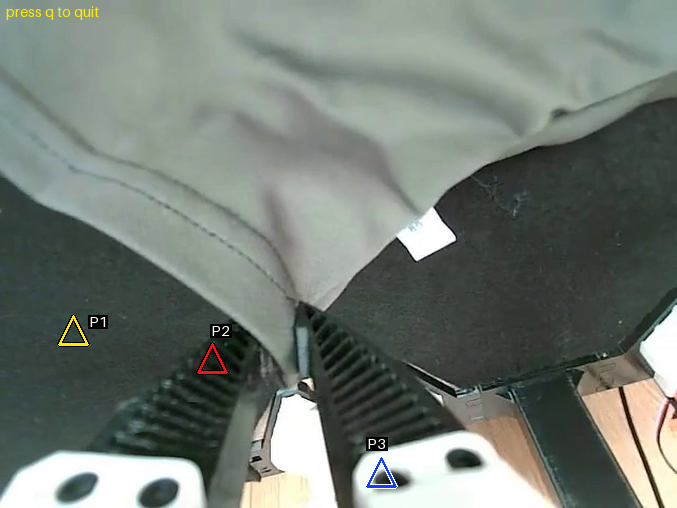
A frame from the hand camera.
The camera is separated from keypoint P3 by 75 mm.
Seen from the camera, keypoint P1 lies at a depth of 246 mm.
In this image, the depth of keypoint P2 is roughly 103 mm.
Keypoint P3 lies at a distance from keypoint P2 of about 45 mm.
